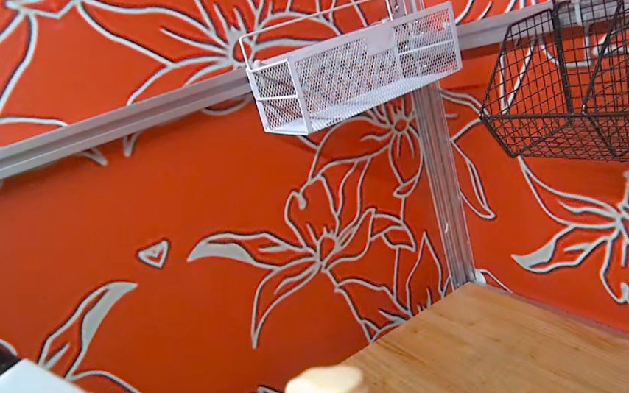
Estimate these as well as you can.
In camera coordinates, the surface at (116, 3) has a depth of 628 mm.
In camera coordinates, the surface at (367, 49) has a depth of 603 mm.
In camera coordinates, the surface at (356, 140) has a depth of 801 mm.
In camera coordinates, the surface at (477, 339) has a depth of 708 mm.
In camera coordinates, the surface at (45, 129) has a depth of 603 mm.
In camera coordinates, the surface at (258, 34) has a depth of 713 mm.
